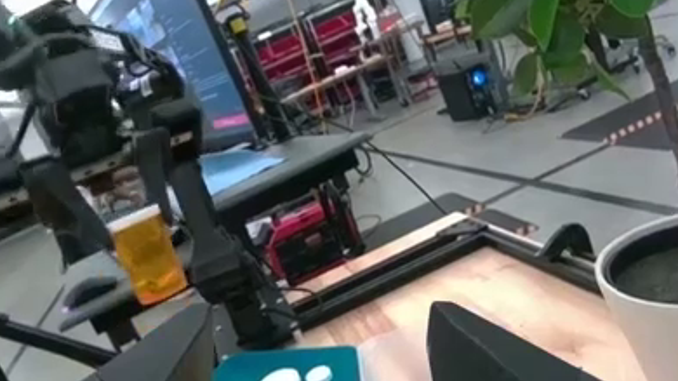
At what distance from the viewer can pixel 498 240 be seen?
2.853 feet

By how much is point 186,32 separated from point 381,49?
4997mm

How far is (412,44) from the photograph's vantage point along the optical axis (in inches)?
239.12

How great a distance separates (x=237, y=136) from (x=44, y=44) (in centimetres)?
79.5

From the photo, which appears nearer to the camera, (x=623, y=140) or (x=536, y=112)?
(x=623, y=140)

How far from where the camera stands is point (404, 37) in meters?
6.023

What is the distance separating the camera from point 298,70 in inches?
226.72

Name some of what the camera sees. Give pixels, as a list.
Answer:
- orange bottle (150,256)

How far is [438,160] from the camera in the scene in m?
4.957

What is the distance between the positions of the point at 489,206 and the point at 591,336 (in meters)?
3.138

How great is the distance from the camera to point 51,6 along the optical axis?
478 mm

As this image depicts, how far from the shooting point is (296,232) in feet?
11.113

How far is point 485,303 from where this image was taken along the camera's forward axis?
0.732 m

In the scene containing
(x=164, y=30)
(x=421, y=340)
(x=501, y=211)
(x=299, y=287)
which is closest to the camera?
(x=421, y=340)

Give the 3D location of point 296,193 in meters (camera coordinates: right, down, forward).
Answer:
(-0.103, 0.009, 1.306)

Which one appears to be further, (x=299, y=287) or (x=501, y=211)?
(x=501, y=211)

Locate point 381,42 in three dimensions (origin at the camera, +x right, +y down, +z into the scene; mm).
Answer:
(402, -1492, 5926)

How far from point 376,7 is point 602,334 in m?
5.628
